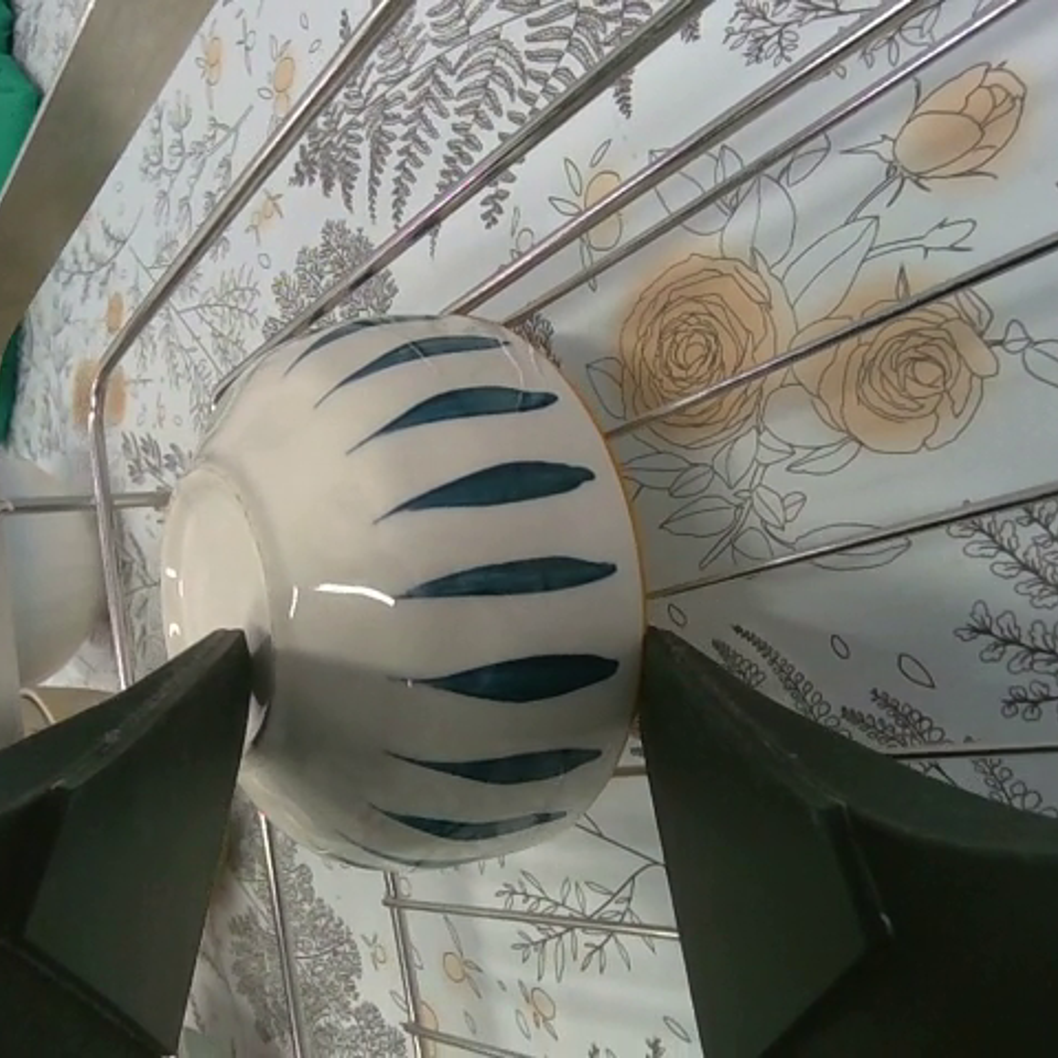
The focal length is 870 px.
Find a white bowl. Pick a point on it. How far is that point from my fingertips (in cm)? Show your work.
Where the fingertips would meet: pixel (444, 650), depth ≈ 14.9 cm
White bowl: pixel (400, 505), depth ≈ 12.9 cm
Forward = object depth - fingertip depth = 12.9 - 14.9 = -2.0 cm
Right of the fingertips ≈ -0.6 cm
Down from the fingertips ≈ -2.4 cm
Straight-line distance = √(forward² + right² + down²) = √((-2.0)² + (-0.6)² + (-2.4)²) = 3.2 cm
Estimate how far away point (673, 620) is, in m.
0.18
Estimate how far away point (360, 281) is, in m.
0.25
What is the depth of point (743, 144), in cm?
16.5
